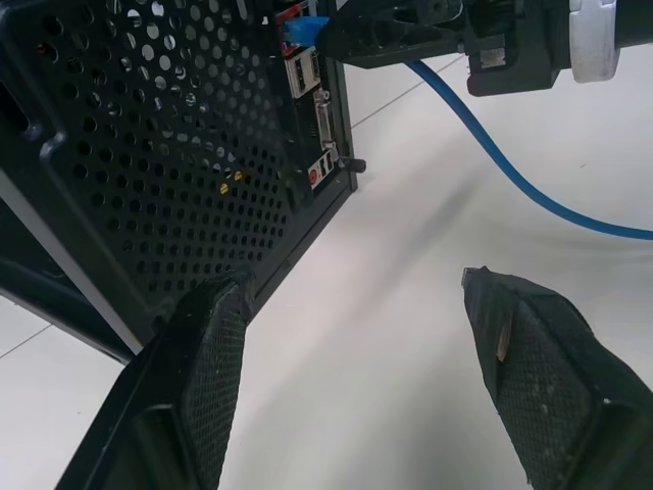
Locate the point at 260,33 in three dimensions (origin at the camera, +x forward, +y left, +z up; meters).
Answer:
(0.183, 0.030, 0.099)

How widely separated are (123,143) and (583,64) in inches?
5.86

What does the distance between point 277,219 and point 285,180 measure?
0.075 ft

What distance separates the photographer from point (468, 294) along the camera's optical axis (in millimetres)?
102

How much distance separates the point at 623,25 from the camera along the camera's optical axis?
110mm

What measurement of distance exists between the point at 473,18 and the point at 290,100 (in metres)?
0.111

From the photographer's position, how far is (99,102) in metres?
0.127

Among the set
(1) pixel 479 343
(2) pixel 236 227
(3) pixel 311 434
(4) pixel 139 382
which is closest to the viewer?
(4) pixel 139 382

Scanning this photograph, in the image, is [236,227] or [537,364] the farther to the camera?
[236,227]

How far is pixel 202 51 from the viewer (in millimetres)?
158

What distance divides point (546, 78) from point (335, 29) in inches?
3.43

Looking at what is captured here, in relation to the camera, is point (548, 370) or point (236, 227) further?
point (236, 227)

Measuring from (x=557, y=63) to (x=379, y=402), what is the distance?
5.67 inches

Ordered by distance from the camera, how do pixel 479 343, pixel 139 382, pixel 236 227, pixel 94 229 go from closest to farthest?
1. pixel 139 382
2. pixel 479 343
3. pixel 94 229
4. pixel 236 227

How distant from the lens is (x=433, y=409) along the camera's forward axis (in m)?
0.168

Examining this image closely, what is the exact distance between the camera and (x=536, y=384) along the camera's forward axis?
0.230ft

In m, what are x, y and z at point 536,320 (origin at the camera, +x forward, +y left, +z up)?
(0.070, -0.037, -0.013)

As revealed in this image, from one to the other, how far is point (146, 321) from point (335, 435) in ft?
0.299

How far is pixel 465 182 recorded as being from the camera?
288mm

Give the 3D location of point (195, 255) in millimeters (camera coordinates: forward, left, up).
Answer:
(179, 58, -3)

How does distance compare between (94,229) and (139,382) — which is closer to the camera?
(139,382)

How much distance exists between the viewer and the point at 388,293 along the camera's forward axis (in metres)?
0.224

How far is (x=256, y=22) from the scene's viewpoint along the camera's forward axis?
179 millimetres
